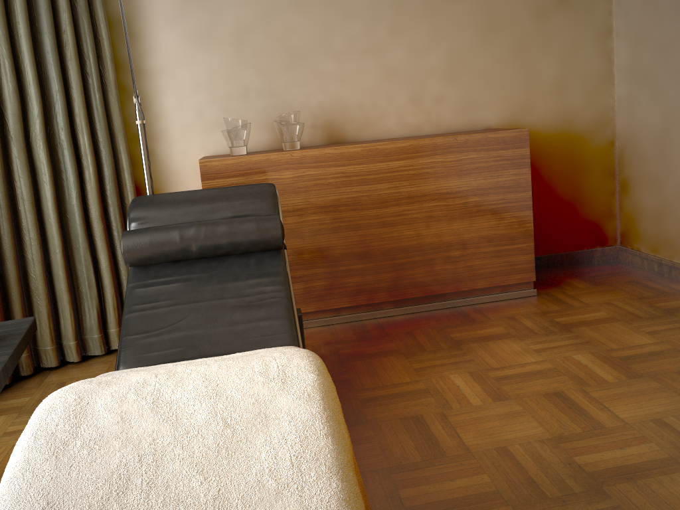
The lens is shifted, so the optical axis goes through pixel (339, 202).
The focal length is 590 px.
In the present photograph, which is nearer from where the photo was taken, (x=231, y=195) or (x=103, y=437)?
(x=103, y=437)

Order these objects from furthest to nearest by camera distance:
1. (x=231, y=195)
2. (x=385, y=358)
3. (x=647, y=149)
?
(x=647, y=149), (x=385, y=358), (x=231, y=195)

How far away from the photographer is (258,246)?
211 cm

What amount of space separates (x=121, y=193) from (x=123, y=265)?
1.17 feet

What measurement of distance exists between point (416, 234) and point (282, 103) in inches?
40.6

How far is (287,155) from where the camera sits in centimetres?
284

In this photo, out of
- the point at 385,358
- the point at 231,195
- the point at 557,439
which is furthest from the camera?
the point at 385,358

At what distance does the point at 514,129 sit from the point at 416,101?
613mm

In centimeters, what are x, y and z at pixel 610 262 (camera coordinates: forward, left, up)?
(366, -169, -38)

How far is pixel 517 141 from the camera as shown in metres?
3.02

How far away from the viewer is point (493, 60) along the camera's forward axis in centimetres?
341

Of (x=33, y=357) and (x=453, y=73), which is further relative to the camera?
(x=453, y=73)

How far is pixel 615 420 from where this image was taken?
187cm

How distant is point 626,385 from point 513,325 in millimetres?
700

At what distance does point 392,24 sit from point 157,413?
265 centimetres

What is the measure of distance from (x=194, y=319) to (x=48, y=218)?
3.76 ft

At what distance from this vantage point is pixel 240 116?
3213 millimetres

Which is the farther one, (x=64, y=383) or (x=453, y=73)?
(x=453, y=73)

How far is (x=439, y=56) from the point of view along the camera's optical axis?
3.35 metres

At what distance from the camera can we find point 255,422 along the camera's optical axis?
110cm

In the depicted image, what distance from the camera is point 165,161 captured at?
3.18 metres

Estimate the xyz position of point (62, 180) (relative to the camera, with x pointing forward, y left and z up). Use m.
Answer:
(2.71, 1.28, 0.10)

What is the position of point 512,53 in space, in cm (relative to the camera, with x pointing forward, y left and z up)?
(342, -101, 87)
